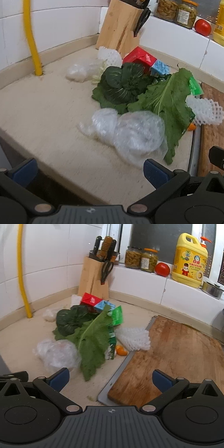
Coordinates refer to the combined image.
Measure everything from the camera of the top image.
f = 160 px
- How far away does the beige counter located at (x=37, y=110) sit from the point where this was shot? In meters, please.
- 0.296 m
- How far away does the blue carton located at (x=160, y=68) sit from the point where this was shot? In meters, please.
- 0.370 m
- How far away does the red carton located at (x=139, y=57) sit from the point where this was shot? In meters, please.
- 0.343 m
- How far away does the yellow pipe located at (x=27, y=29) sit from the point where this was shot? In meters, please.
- 0.327 m
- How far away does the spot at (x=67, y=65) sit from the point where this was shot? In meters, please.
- 0.463 m
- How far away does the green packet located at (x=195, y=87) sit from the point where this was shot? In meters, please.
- 0.286 m
